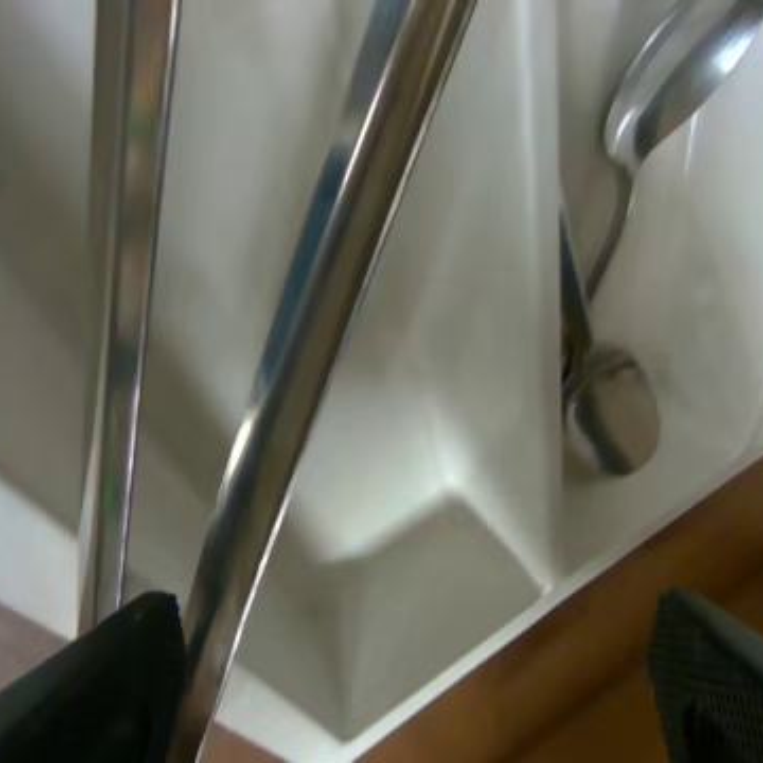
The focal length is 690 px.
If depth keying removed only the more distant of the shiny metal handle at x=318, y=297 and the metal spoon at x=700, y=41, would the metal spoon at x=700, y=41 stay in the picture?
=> no
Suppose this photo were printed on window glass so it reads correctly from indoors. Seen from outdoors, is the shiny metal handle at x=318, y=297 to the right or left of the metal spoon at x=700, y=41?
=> right
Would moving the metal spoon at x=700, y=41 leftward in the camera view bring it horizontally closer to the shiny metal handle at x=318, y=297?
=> yes
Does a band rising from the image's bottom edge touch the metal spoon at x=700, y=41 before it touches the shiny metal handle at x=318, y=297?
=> no
